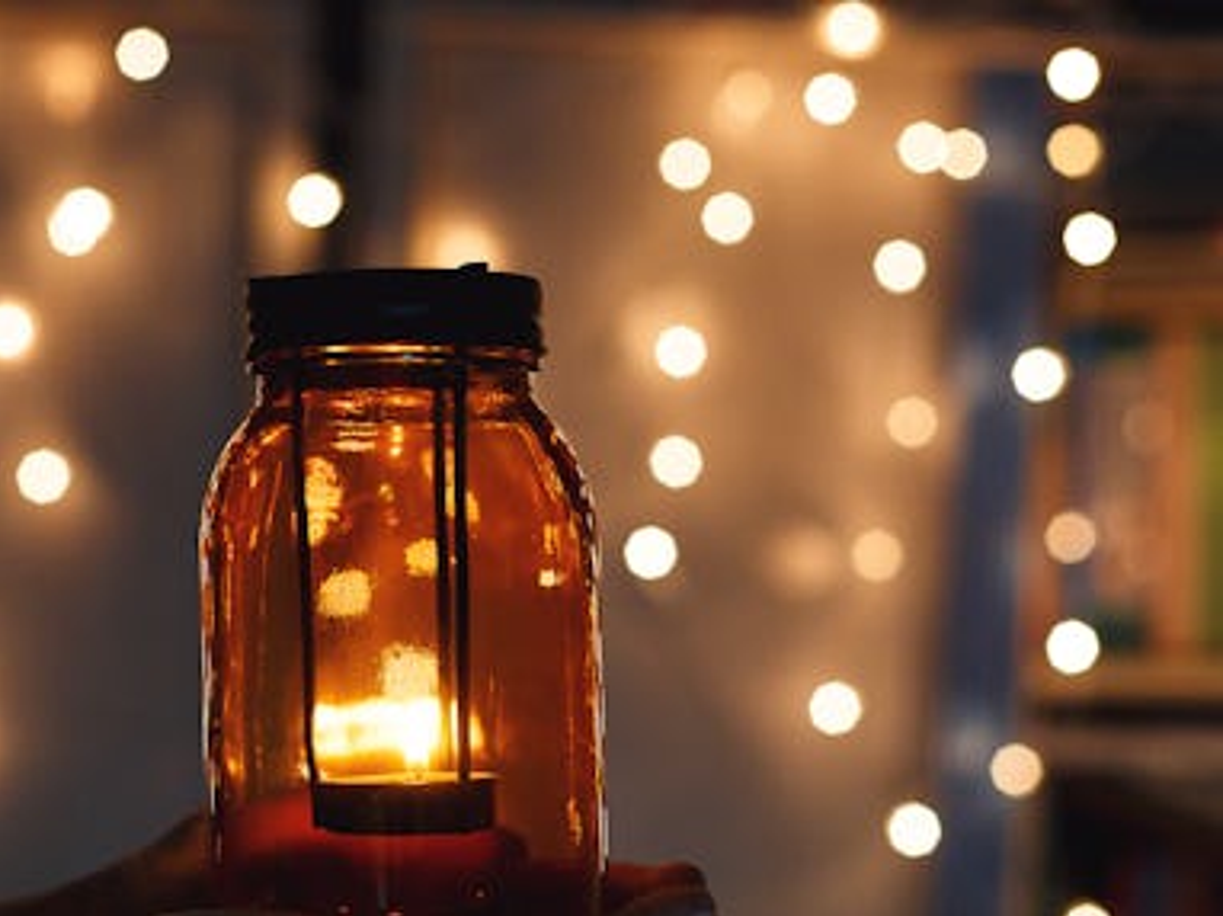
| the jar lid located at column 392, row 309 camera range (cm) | 68.6 |
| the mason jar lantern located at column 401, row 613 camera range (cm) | 74.4 |
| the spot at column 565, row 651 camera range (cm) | 77.1 |
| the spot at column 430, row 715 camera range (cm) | 71.8 |
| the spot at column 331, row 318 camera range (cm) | 69.2 |
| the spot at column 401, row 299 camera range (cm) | 68.6 |
